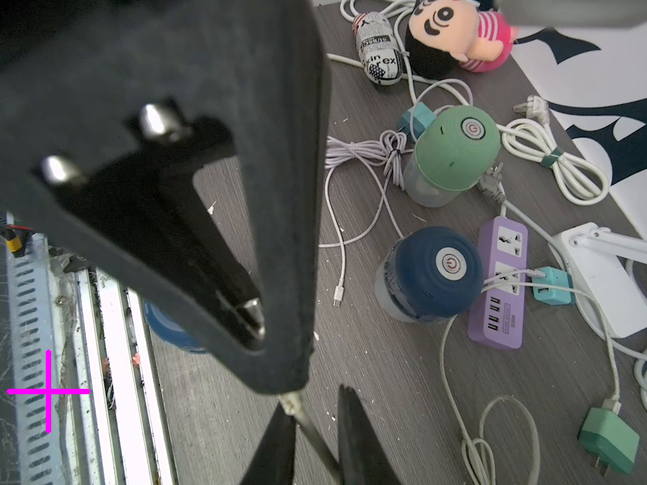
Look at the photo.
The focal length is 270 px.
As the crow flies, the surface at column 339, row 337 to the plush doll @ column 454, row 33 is 0.44 meters.
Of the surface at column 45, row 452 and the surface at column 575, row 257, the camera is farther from the surface at column 575, row 257.
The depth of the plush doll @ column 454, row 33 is 0.40 meters.
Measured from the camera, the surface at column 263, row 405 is 0.30 meters away.
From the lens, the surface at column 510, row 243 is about 0.35 meters away.
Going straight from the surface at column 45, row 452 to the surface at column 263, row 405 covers 0.22 meters.
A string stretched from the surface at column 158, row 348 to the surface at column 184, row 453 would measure 0.11 meters.
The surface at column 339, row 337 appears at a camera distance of 0.33 meters.
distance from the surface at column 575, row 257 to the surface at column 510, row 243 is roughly 0.10 meters
